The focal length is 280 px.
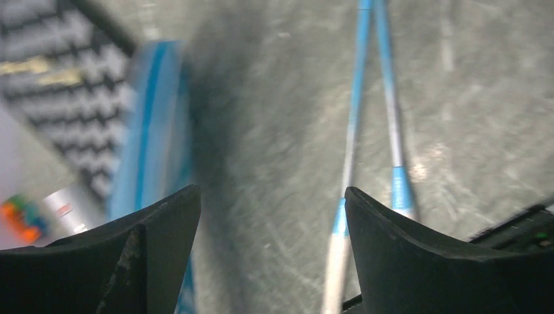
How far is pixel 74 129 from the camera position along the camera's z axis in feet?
1.588

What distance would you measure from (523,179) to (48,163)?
2.698 feet

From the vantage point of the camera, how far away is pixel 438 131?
0.263m

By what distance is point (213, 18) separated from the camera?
0.315 meters

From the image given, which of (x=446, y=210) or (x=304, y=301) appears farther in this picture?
(x=304, y=301)

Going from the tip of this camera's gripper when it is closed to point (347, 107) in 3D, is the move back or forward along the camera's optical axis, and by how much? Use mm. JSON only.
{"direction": "forward", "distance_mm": 142}

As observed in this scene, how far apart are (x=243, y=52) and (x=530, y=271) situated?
31.5cm

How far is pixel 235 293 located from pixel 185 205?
44.9cm

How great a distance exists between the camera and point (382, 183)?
30.7 cm

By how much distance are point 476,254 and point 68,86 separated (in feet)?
1.817

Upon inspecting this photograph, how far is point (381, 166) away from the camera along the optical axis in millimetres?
300

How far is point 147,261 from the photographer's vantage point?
9.1 cm

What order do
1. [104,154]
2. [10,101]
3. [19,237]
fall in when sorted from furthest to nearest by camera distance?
[19,237] → [10,101] → [104,154]

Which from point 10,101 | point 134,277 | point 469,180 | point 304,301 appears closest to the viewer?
point 134,277

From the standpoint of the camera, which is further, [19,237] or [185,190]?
[19,237]

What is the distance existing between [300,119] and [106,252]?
10.43 inches

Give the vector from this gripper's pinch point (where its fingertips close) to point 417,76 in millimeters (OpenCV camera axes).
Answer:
(127, -90, 103)

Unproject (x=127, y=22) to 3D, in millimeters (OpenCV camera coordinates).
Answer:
(-203, -175, 370)

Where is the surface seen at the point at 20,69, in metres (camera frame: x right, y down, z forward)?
(-0.446, -0.148, 0.479)

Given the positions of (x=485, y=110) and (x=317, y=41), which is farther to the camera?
(x=317, y=41)

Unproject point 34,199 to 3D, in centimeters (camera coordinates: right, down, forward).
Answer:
(-65.2, 11.4, 73.7)

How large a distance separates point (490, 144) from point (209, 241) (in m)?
0.417

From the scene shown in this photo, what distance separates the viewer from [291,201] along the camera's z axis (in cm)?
37.1

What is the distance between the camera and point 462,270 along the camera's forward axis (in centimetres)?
5.1

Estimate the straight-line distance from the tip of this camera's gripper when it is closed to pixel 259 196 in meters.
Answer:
0.247

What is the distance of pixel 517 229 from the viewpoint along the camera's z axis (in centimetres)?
26.6

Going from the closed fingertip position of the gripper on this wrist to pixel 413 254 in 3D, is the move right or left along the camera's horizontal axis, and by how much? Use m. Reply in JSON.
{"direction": "right", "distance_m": 0.038}
